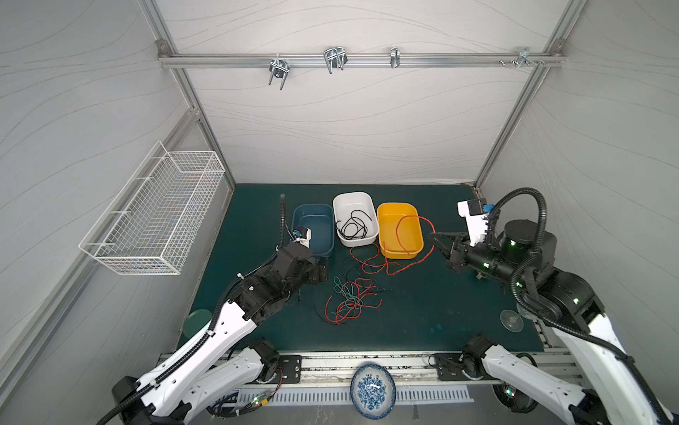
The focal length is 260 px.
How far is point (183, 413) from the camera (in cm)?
44.7
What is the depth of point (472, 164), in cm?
119.7
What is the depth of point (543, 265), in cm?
41.4
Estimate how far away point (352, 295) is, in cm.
88.8
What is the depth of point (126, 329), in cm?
66.1
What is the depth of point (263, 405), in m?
0.69
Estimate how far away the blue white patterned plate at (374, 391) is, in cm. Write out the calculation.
Actual size ~ 12.4 cm
Opposite edges: (350, 391), (397, 391)
Size in the image = 397 - 350 = 47 px
Depth = focal length * actual size / size in the image = 260 * 12.4 / 47 = 68.6 cm
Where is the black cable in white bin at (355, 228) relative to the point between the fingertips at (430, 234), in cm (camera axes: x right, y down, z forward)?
-15.7, 2.1, 46.1
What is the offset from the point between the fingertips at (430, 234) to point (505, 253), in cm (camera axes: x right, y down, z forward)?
7.5, 1.4, -16.4
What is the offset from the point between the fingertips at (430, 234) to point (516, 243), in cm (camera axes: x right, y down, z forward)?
7.7, -0.6, -18.9
